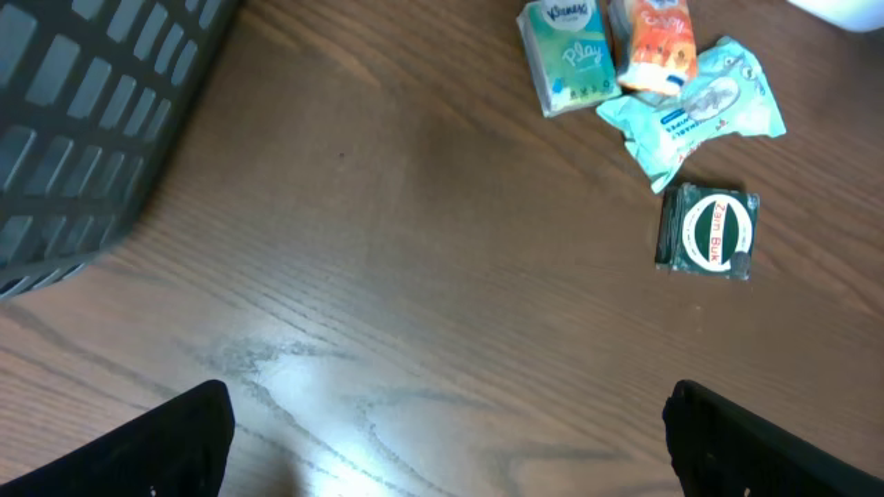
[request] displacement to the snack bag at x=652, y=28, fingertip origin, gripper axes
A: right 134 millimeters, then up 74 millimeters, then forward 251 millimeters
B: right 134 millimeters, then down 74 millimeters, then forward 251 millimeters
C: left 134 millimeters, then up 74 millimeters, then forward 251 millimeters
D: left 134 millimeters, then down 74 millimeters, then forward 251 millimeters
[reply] A
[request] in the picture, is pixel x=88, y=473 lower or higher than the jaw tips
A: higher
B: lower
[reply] B
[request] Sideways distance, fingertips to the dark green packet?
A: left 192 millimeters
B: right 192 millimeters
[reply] B
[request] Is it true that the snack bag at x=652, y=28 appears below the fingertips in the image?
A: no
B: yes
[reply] A
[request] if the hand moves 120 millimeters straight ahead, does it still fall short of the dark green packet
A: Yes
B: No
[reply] A
